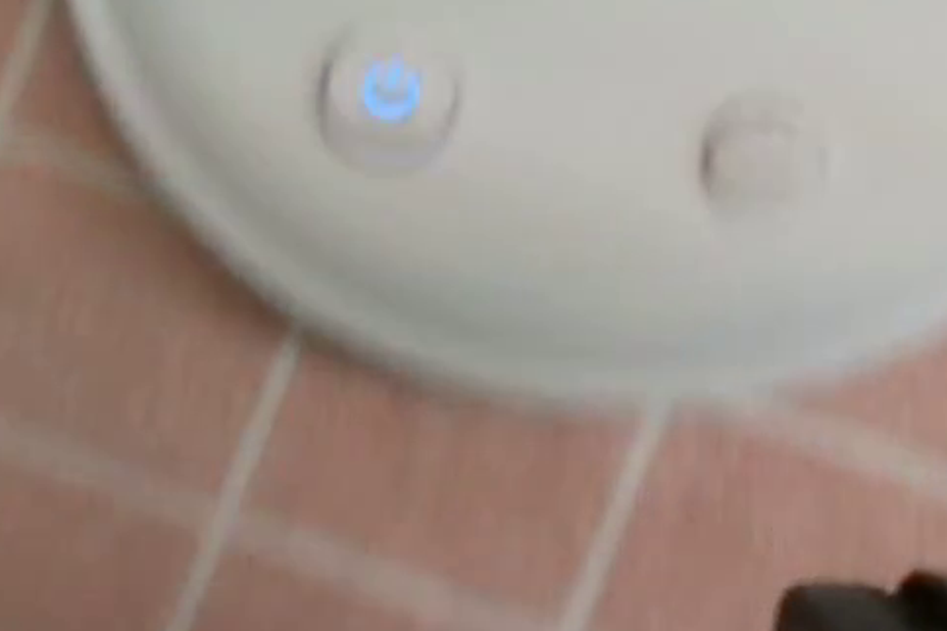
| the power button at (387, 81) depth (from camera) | 202 mm |
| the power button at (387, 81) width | 15 mm |
